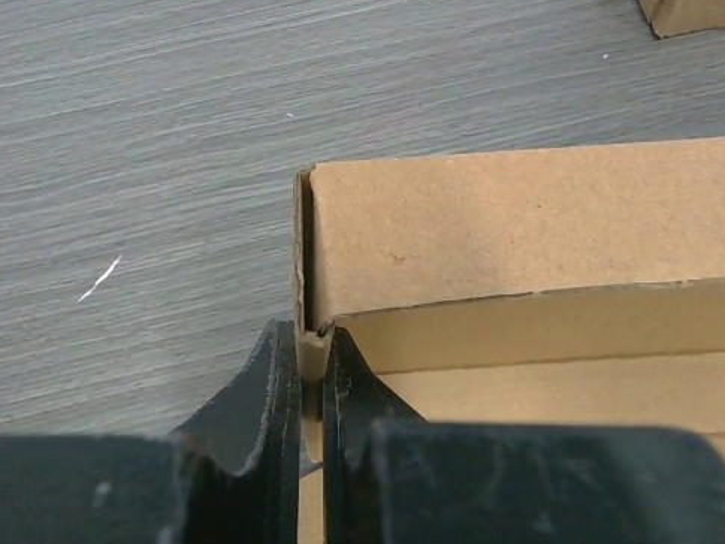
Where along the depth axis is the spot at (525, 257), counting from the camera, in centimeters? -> 9.3 centimetres.
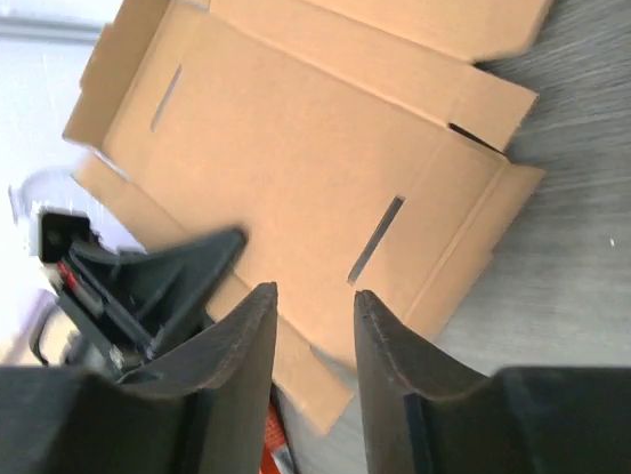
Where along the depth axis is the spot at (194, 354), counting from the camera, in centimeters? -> 8.7 centimetres.
